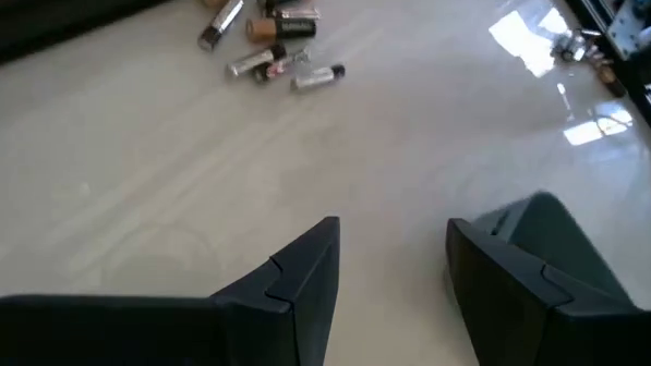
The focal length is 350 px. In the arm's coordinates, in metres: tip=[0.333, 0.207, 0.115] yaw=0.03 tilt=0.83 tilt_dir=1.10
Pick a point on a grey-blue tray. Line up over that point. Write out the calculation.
Grey-blue tray: pixel (551, 245)
Going straight down, the gripper lands at: (278, 267)
Offset right in the image ≈ 0.219 m
Offset up in the image ≈ 0.023 m
Image right, in the arm's axes = (cos(yaw), sin(yaw)) = (cos(0.03), sin(0.03)) = (1.000, 0.030)
Image up, in the arm's axes = (-sin(yaw), cos(yaw)) = (-0.030, 1.000)
Move = offset right · image right + offset up · image up = 0.219 · (1.000, 0.030) + 0.023 · (-0.030, 1.000) = (0.218, 0.030) m
New position = tip + move = (0.333, 0.207) + (0.218, 0.030) = (0.551, 0.237) m
Length of the move = √(0.218² + 0.030²) = 0.220 m
Lined up before moving (within 0.02 m)? 0.220 ≥ 0.02, so no
